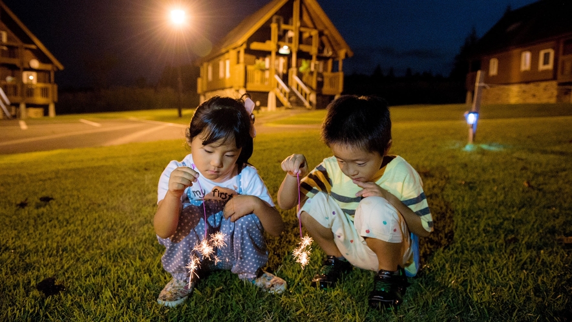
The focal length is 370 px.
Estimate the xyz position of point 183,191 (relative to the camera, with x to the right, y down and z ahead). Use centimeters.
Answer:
(-52, 15, 187)

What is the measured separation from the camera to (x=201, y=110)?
2070mm

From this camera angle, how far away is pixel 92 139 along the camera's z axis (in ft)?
37.7

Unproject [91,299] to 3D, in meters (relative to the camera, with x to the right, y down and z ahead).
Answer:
(-1.08, 0.76, 2.06)

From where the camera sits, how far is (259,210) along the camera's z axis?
2.02 metres

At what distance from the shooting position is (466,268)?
2467 mm

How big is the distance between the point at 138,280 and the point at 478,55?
32.7 m

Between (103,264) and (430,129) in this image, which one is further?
(430,129)

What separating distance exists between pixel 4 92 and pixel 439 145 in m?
25.7

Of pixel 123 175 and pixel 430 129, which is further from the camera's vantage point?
pixel 430 129

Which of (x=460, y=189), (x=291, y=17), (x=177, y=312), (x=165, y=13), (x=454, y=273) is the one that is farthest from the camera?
(x=291, y=17)

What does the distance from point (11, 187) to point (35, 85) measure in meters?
23.8

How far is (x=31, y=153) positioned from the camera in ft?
28.3

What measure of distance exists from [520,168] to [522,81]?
24230mm

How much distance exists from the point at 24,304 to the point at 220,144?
4.40ft

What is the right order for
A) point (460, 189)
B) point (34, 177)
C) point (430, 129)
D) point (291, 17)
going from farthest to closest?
1. point (291, 17)
2. point (430, 129)
3. point (34, 177)
4. point (460, 189)

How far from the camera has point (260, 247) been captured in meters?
2.19

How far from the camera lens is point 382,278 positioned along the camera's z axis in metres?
2.04

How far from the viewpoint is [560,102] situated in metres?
22.7

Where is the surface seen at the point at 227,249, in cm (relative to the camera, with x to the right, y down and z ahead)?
(-35, 52, 219)

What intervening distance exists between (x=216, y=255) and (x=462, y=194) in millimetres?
3206

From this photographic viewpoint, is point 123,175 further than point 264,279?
Yes

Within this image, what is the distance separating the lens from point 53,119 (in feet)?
69.0
